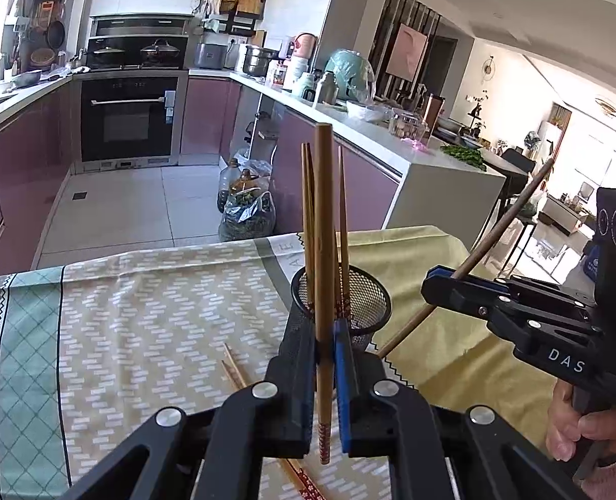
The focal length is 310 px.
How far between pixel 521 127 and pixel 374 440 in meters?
6.856

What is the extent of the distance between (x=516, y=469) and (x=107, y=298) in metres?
0.376

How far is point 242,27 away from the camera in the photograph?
222.1 centimetres

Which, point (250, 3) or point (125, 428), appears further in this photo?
point (250, 3)

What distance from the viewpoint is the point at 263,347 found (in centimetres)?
30.7

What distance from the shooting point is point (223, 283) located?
0.370 meters

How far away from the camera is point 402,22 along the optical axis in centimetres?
287.2

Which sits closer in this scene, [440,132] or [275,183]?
[275,183]

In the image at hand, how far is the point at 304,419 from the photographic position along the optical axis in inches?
2.81

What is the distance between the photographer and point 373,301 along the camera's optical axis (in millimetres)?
282

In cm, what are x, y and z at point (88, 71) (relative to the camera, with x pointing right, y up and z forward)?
(-153.0, 122.0, 148.5)

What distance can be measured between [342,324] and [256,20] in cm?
301.4

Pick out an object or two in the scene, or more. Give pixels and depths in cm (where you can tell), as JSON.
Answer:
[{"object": "wooden chopstick", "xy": [323, 245]}, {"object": "black mesh holder", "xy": [368, 303]}, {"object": "oven", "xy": [128, 119], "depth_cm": 186.1}]

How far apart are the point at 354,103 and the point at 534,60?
206.28 inches

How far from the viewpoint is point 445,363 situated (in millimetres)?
333

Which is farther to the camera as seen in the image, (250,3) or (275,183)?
(250,3)

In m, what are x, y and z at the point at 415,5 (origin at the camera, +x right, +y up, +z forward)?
(1.275, 3.008, 2.774)

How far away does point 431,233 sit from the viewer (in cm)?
61.5
